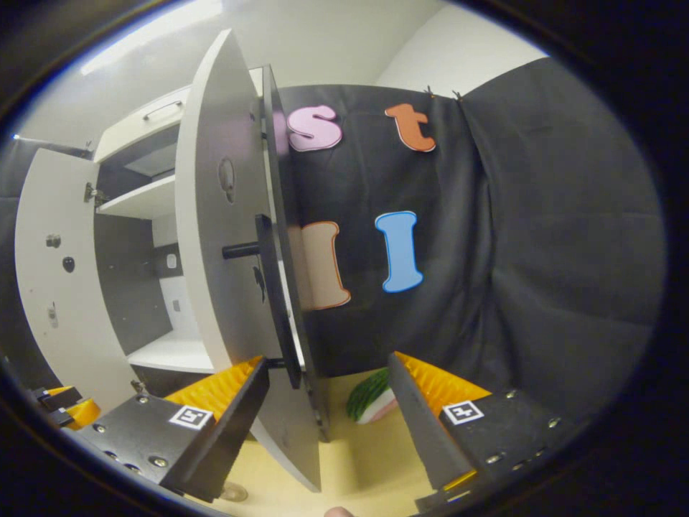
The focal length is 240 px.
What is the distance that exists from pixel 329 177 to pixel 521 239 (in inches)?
28.59

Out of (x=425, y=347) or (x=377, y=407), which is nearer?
(x=377, y=407)

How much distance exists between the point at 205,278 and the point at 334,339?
0.743 metres

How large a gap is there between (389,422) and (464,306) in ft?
1.834

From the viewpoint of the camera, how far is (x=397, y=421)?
489 mm

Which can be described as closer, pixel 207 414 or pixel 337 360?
pixel 207 414

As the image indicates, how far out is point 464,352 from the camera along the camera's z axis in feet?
2.761

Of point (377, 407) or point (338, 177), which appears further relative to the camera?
point (338, 177)

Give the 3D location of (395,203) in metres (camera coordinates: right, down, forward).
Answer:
(0.172, -0.208, 0.739)

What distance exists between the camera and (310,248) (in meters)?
0.723

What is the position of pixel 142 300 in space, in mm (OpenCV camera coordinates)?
(-593, 138, 470)

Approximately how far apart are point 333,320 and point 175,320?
547 millimetres

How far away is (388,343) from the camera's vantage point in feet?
2.611

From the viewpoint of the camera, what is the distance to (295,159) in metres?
0.686

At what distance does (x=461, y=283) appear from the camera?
0.783 meters

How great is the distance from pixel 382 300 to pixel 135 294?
79.8 centimetres

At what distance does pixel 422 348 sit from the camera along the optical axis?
813 millimetres

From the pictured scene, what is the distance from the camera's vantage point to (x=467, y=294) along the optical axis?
0.795 m

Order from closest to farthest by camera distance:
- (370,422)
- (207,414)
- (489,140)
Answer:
(207,414) → (370,422) → (489,140)

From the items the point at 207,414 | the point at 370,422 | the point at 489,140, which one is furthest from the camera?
the point at 489,140

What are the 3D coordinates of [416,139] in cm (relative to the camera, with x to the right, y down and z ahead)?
(27.9, -50.1, 72.3)

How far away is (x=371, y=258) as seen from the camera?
0.751 metres

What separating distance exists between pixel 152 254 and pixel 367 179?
77.3 cm
